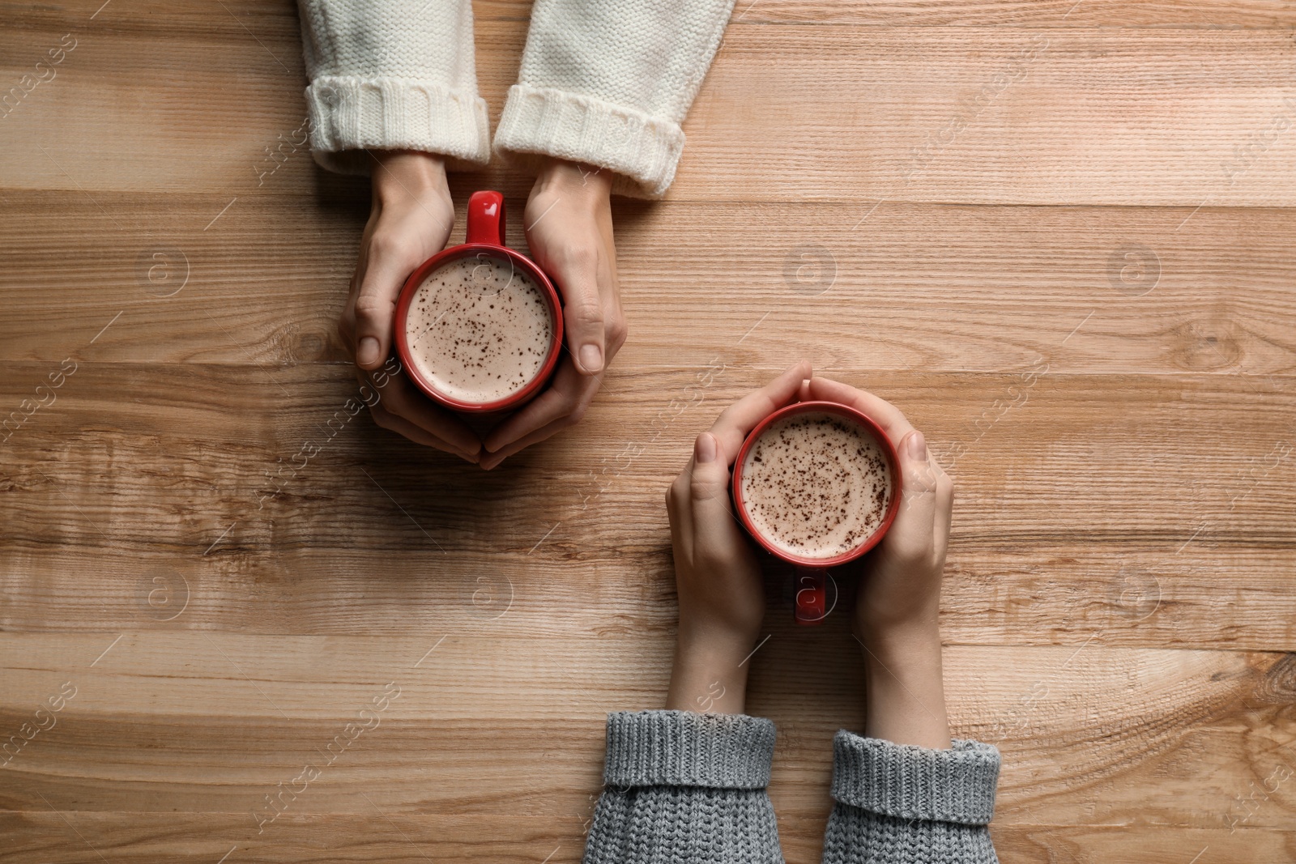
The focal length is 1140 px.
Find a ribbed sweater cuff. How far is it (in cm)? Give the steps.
Position in the image: (591, 136)
Opposite edges: (505, 112), (678, 161)
Span in the image = √((678 − 505)² + (161 − 112)²) = 180 px
Actual span ≈ 10.2 cm
Distance = focal length × actual span ÷ span in the image = 1140 × 10.2 ÷ 180 = 64.6 cm
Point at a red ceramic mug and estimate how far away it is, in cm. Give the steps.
Position in the image: (816, 568)
Opposite edges: (807, 622), (827, 402)
Span in the image = √((827 − 807)² + (622 − 402)²) = 221 px
Actual span ≈ 11.0 cm
Distance = focal length × actual span ÷ span in the image = 1140 × 11.0 ÷ 221 = 56.7 cm
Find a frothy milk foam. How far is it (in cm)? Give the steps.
Position in the image: (479, 329)
Opposite edges: (438, 391), (517, 268)
Span in the image = √((517 − 438)² + (391 − 268)²) = 146 px
Actual span ≈ 7.4 cm
Distance = focal length × actual span ÷ span in the image = 1140 × 7.4 ÷ 146 = 57.8 cm
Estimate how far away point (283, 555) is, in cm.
67.5
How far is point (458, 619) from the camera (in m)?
0.673
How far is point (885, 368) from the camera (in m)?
0.670
